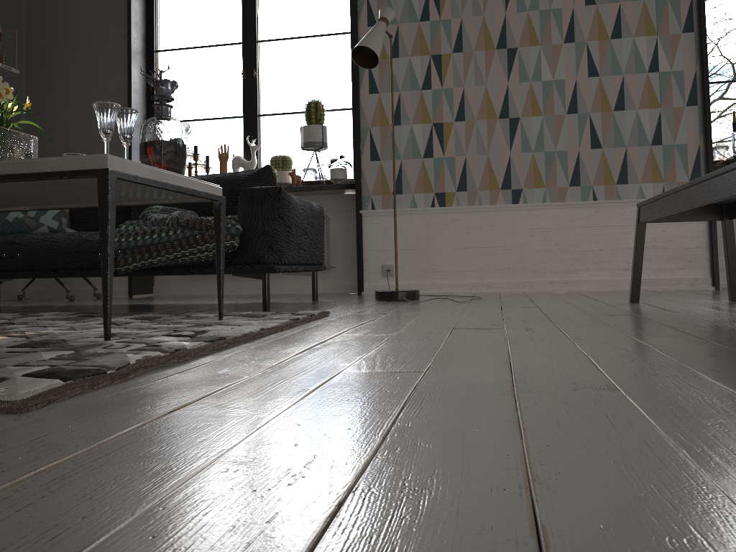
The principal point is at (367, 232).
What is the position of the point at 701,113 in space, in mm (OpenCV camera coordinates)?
(2166, -771, 4134)

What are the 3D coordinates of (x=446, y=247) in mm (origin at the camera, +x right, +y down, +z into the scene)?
(546, 104, 4410)

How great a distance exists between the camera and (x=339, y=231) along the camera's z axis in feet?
16.0

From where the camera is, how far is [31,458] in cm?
67

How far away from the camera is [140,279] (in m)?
4.95

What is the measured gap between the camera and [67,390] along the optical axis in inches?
39.4

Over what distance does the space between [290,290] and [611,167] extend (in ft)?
8.14

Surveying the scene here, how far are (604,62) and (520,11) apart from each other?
667mm

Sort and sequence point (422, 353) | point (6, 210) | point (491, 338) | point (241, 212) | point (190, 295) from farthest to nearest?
point (190, 295) → point (241, 212) → point (6, 210) → point (491, 338) → point (422, 353)

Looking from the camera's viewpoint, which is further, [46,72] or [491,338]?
[46,72]

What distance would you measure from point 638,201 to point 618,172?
0.75ft

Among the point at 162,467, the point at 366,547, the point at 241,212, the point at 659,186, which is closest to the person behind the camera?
the point at 366,547

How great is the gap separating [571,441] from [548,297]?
3.01 meters

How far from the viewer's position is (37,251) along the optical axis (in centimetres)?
310

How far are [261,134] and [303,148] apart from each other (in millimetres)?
33915

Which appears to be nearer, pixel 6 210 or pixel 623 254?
pixel 6 210

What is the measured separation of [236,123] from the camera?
3800 centimetres

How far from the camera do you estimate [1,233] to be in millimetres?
3419

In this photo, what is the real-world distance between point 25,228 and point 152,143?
5.64 feet

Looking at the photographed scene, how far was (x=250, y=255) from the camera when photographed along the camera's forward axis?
2934 millimetres

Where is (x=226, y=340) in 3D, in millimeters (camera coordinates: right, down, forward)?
(-359, 274, 1617)

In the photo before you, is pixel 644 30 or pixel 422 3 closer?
pixel 644 30

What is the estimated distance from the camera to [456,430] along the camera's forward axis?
77 cm
